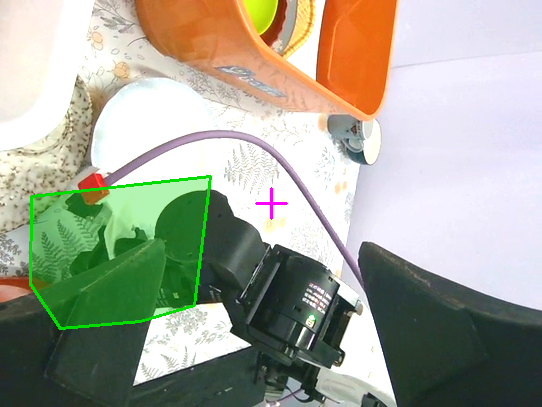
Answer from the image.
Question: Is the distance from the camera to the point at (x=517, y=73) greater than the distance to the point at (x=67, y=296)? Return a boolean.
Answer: true

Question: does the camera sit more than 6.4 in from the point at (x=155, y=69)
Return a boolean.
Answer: true

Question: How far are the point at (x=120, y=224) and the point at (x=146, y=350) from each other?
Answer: 9.4 in

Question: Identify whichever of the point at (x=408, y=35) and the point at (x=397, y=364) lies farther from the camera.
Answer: the point at (x=408, y=35)

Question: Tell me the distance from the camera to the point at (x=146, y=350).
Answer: 17.5 in

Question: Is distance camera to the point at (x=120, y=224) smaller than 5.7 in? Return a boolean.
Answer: false

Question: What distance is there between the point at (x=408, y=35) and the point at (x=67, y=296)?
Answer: 38.5 in

